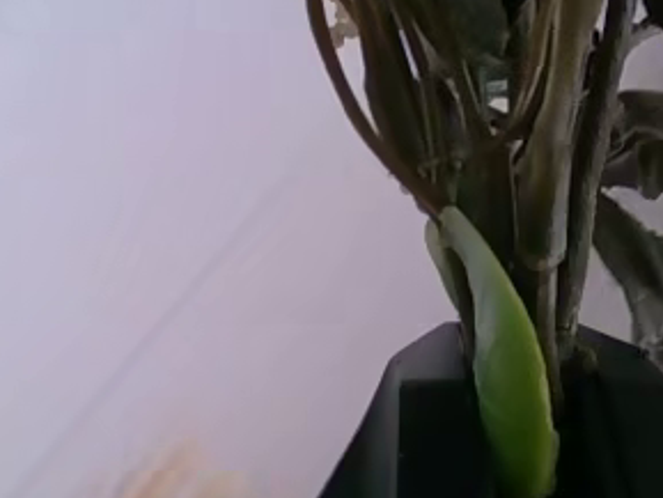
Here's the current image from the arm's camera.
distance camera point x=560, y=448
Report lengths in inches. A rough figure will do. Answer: 3 inches
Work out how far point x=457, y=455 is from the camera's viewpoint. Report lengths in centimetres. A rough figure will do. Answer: 7 centimetres
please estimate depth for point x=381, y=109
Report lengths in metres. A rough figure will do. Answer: 0.10 metres
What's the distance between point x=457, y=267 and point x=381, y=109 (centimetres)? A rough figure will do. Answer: 2 centimetres
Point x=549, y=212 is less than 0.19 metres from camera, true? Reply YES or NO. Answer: YES
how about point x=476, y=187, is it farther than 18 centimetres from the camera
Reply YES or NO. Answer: NO
